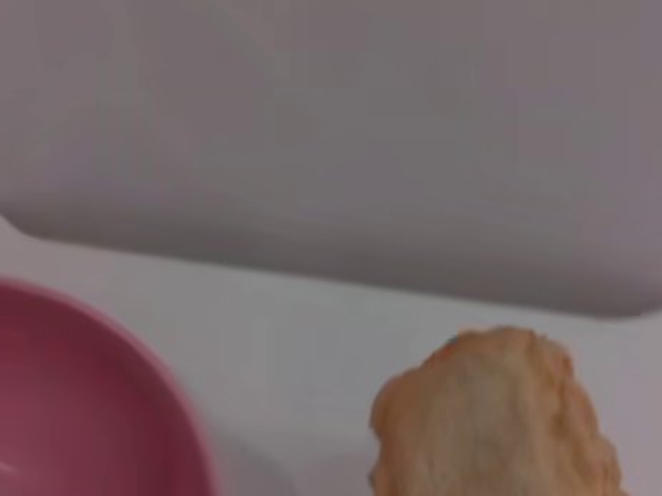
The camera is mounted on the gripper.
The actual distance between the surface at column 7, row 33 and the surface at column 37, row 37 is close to 15 mm.
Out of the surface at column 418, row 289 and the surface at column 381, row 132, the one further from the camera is the surface at column 418, row 289.
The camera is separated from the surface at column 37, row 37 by 414 mm.
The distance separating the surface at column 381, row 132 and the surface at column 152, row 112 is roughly 114 mm.
